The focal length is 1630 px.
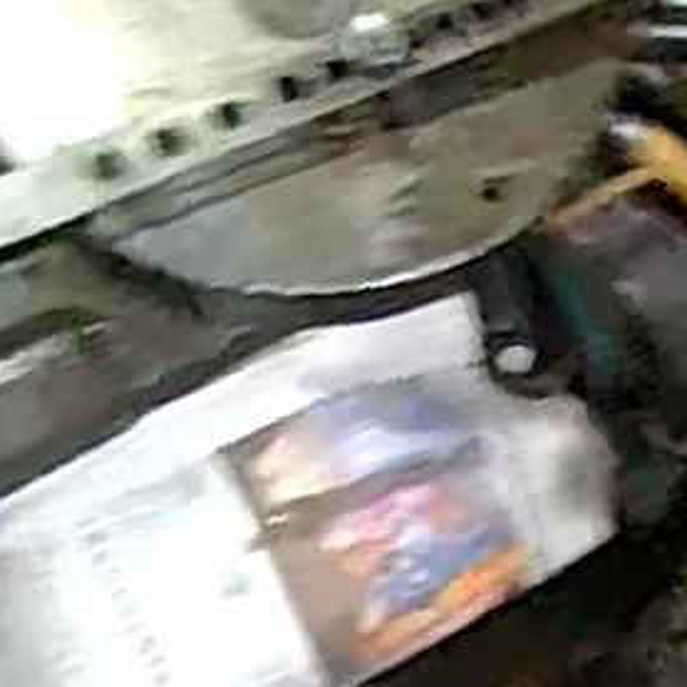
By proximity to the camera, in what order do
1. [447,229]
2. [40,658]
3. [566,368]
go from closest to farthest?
[447,229] < [40,658] < [566,368]

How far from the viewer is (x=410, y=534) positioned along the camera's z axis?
1.774ft

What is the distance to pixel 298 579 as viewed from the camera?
0.531 metres

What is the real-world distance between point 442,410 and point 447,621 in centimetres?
7.2

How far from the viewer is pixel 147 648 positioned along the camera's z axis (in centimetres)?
52.3

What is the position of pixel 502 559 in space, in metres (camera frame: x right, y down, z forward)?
(0.055, 0.074, 0.558)

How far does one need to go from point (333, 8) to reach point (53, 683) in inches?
8.88

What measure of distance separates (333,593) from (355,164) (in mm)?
156

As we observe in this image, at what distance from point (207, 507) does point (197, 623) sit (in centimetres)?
3.8

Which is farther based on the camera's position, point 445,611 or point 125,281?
point 445,611

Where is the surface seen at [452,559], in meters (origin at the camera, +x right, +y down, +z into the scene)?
(0.037, 0.073, 0.547)

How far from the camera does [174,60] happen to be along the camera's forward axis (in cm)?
46.8

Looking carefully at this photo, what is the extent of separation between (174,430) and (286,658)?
0.275 feet

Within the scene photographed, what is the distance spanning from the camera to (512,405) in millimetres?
554

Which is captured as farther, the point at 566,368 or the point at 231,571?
the point at 566,368

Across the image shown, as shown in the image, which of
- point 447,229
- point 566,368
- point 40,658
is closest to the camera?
point 447,229

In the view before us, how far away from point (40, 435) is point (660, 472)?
0.255 meters

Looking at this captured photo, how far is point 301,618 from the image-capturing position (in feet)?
1.753

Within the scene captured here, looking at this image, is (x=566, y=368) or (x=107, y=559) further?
(x=566, y=368)

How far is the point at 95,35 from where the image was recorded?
18.61 inches

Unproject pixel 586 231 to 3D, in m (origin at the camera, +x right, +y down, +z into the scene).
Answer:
(0.090, -0.041, 0.605)

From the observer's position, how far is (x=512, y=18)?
45.4 cm

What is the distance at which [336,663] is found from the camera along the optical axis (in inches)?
21.24
